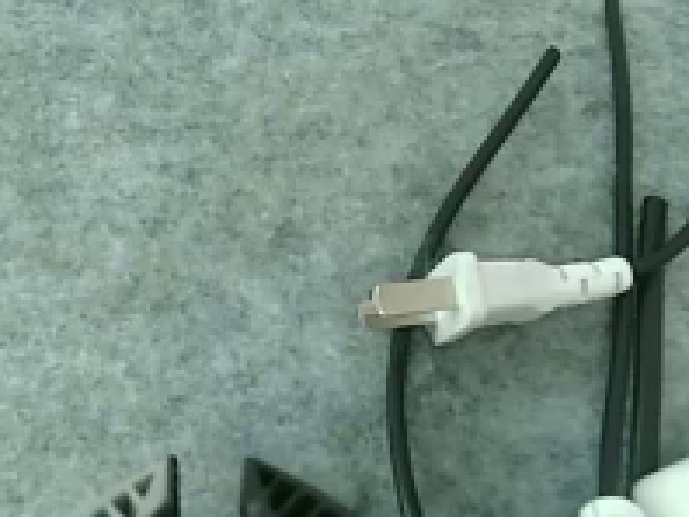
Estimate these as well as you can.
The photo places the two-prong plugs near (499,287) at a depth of 0.171 m.
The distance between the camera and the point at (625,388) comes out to 0.183 m.
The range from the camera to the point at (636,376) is 0.185 m.
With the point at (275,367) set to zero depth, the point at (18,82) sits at 0.030 m.
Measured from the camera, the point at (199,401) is 0.178 m away.
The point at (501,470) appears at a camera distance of 0.175 m.
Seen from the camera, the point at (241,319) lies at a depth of 0.187 m.
